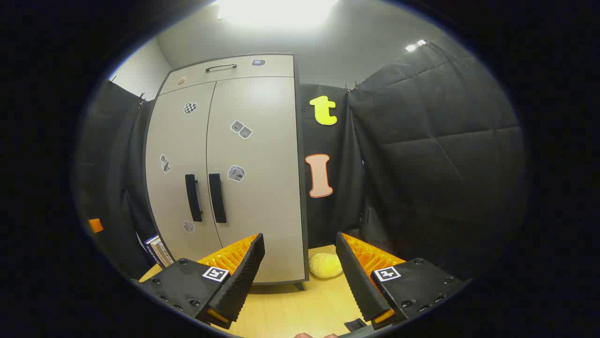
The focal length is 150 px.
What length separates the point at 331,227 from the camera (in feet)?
3.28

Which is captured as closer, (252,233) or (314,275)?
(252,233)

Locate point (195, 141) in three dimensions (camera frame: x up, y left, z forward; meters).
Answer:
(0.098, 0.291, 0.332)

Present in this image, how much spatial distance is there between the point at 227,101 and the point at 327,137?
30.18 inches

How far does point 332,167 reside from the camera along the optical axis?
3.298 ft

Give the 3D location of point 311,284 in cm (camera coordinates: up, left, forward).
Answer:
(-60.6, -5.2, 53.4)

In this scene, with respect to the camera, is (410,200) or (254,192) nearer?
(254,192)

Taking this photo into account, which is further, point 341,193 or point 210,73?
point 341,193

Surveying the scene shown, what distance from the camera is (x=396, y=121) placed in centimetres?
63.5

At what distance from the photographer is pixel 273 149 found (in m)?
0.38

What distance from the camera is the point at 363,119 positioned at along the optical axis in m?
0.90

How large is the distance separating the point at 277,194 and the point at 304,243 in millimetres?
192

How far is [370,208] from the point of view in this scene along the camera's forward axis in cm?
95.5

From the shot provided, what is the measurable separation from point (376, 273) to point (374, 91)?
41.69 inches

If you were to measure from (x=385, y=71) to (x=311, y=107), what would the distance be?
611 mm

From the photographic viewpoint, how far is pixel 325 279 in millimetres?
557

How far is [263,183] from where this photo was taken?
375mm

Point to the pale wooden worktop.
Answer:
(300, 305)
